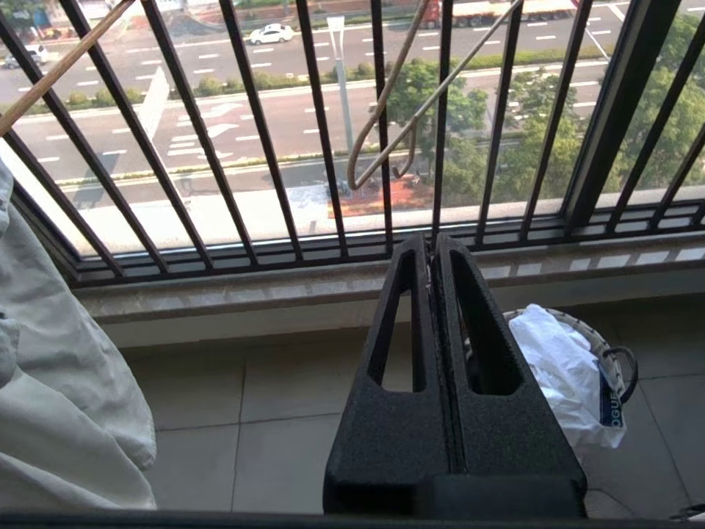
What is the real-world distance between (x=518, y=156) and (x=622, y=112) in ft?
0.79

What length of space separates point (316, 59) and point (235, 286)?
2.312ft

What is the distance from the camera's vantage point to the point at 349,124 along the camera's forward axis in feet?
3.41

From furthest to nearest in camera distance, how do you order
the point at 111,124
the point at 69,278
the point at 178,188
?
the point at 69,278 → the point at 178,188 → the point at 111,124

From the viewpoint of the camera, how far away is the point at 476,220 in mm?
1331

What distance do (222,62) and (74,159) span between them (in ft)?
1.41

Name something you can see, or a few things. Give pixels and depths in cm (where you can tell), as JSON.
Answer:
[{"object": "laundry basket", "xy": [615, 360]}, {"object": "garment", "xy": [563, 375], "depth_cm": 97.4}]

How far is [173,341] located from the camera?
4.983 ft

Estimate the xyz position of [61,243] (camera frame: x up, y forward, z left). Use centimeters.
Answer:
(5.5, 131.6, 76.4)

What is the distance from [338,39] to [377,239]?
58.9cm

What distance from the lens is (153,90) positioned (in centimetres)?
95.6

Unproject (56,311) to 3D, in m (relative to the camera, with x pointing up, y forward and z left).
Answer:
(-0.070, 0.746, 0.441)

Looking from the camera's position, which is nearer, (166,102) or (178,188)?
(166,102)

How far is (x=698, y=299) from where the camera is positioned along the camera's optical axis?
4.815 ft

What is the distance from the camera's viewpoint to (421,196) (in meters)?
1.24

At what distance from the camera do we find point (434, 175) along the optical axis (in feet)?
3.83

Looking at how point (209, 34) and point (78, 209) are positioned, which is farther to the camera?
point (78, 209)

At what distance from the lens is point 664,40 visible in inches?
35.33
